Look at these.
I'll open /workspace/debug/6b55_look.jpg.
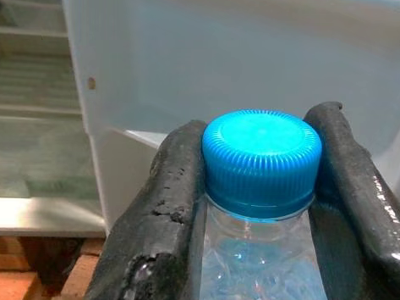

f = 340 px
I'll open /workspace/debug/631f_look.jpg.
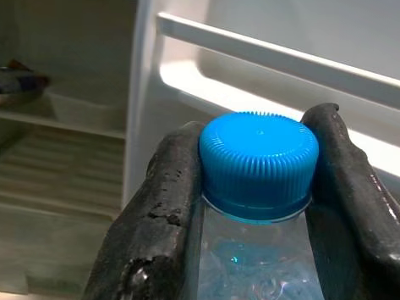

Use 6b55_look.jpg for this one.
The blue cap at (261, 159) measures 27 millimeters across.
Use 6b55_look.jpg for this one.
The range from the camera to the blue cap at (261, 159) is 74 millimeters.
